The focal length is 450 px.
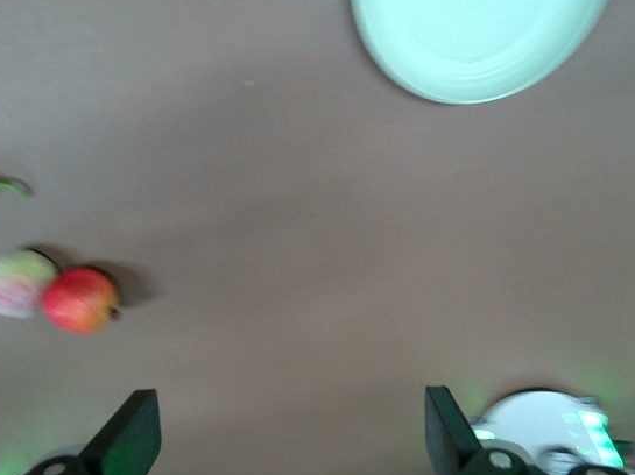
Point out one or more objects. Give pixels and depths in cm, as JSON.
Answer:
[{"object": "green plate", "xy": [482, 14], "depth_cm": 42.0}]

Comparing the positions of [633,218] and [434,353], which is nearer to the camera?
[633,218]

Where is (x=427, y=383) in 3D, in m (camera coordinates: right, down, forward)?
(0.159, 0.212, 0.653)

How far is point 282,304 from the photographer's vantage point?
59.3cm

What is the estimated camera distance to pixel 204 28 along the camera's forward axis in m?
0.438

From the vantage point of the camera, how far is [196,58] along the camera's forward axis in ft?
1.479

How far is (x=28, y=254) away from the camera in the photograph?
53.3cm

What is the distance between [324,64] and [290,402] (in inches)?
18.89

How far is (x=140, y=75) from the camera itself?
46.0 centimetres

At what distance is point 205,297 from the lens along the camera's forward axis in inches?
23.28

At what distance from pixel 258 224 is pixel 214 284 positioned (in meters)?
0.107

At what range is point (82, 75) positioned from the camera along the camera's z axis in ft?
1.515

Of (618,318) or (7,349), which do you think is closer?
(618,318)

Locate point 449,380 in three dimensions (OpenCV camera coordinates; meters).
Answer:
(0.190, 0.206, 0.649)

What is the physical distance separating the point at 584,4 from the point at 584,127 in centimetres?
12.4

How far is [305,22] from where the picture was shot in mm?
432

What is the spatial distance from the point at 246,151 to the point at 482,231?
11.45 inches
